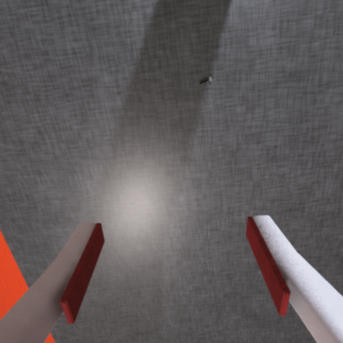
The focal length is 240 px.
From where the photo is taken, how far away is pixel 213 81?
33.2 centimetres

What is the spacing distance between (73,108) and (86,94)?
0.095ft

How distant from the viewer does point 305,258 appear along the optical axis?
0.46 metres

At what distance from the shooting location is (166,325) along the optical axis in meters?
0.54

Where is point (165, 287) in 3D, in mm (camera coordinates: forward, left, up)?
(494, 13, -234)

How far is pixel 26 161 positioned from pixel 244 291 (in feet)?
1.54

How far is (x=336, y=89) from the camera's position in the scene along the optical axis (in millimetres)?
335

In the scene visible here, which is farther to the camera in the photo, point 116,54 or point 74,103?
point 74,103

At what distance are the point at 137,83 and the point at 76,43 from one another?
9.0cm

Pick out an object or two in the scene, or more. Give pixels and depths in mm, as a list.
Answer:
- bolt (207, 80): 328 mm

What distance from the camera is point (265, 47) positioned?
315 millimetres

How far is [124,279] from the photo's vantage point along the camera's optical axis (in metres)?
0.48

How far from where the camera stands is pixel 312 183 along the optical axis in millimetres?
395

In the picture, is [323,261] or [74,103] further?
[323,261]

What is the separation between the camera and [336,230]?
1.417 feet

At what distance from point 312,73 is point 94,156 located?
1.086ft

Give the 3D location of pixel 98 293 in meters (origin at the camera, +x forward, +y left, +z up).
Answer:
(0.502, 0.150, -0.248)
